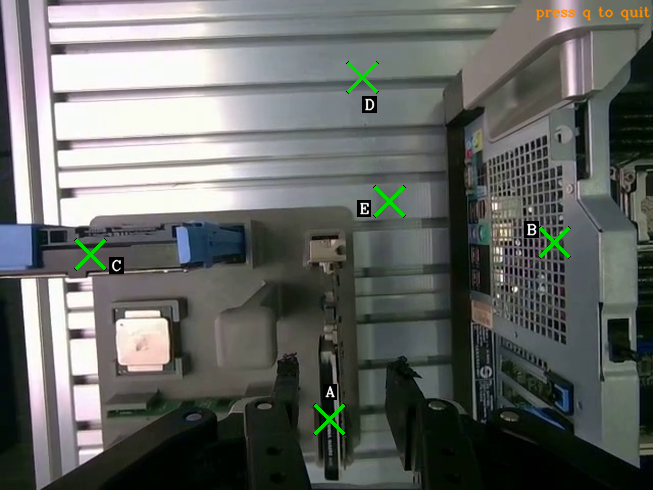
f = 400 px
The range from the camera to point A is 264 mm.
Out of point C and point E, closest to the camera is point C.
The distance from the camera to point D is 338 mm.
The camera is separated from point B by 210 mm.
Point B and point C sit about 230 mm from each other.
